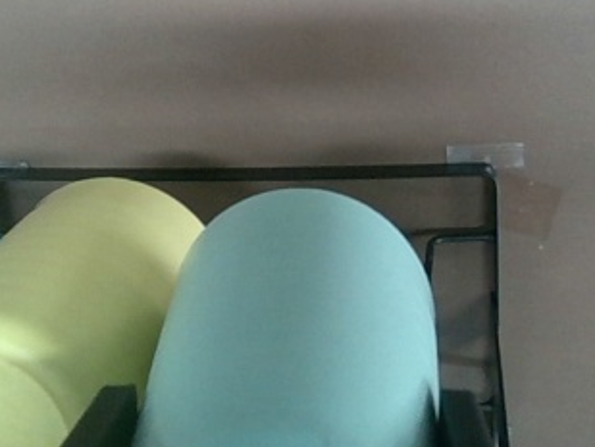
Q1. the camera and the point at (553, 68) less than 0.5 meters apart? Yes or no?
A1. yes

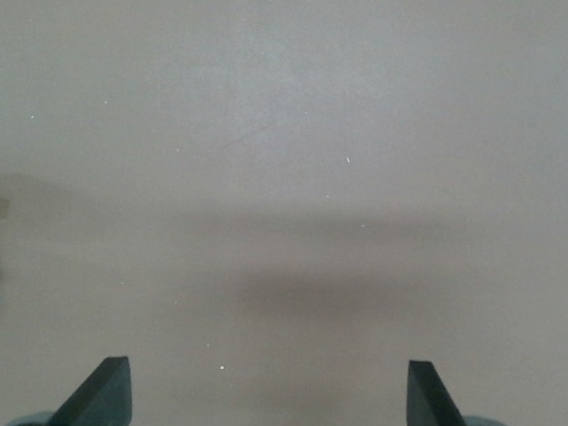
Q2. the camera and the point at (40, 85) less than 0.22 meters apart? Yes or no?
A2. no

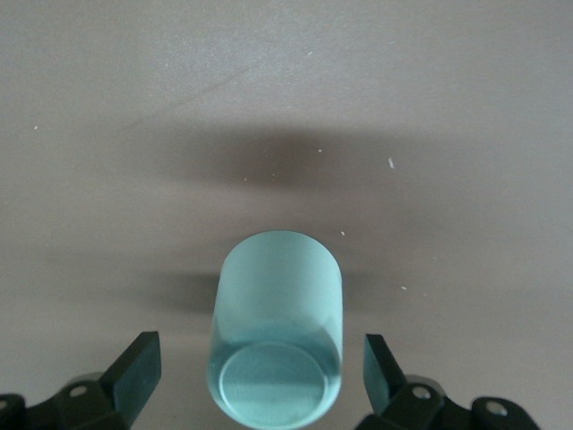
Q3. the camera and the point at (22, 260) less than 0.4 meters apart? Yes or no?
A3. yes

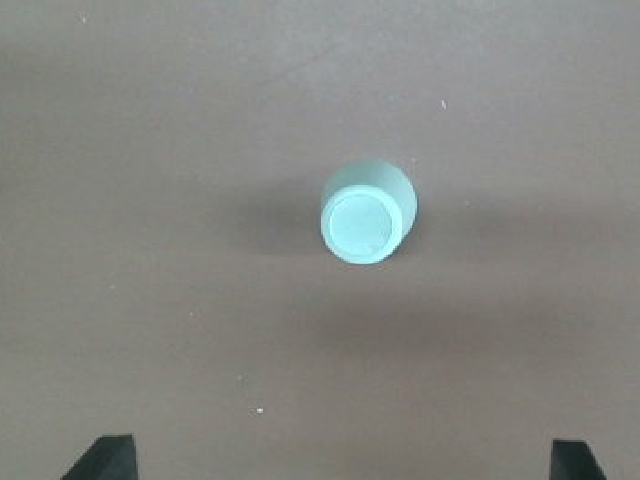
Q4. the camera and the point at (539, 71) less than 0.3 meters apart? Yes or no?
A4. no

